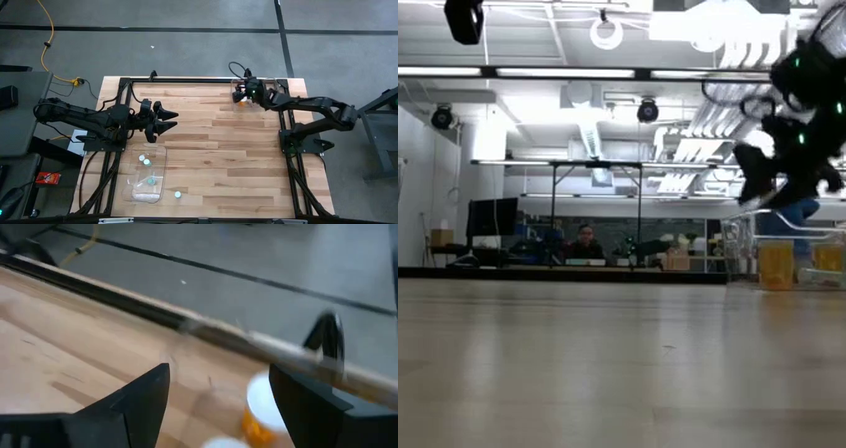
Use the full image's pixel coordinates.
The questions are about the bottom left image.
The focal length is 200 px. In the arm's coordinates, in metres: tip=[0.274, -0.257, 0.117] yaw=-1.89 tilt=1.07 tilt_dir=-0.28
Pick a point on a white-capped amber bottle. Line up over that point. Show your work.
White-capped amber bottle: at (261, 407)
Where the gripper would land: (221, 432)
Offset right in the image ~ 0.034 m
Offset up in the image ~ 0.006 m
Image right, in the arm's axes = (cos(yaw), sin(yaw)) = (cos(-1.89), sin(-1.89)) = (-0.314, -0.949)
Image up, in the arm's axes = (-sin(yaw), cos(yaw)) = (0.949, -0.314)
Move = offset right * image right + offset up * image up = 0.034 * (-0.314, -0.949) + 0.006 * (0.949, -0.314) = (-0.005, -0.034) m
Target = tip + move = (0.274, -0.257) + (-0.005, -0.034) = (0.269, -0.291) m
Distance to move = sqrt((-0.005)**2 + (-0.034)**2) = 0.034 m
Lined up before the move (within 0.02 m)? 0.034 >= 0.02, so no
